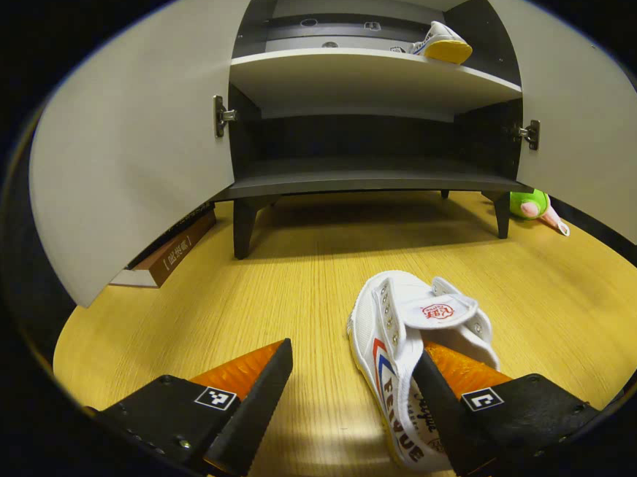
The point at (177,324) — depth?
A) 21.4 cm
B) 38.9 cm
A)
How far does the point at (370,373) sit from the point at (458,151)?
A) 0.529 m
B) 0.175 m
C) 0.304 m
A)
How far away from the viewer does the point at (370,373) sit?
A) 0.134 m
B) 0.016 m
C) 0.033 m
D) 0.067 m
A)
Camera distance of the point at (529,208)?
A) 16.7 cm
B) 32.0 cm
B)
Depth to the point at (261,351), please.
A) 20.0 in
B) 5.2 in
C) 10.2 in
B)
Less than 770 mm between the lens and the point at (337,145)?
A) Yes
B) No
A)
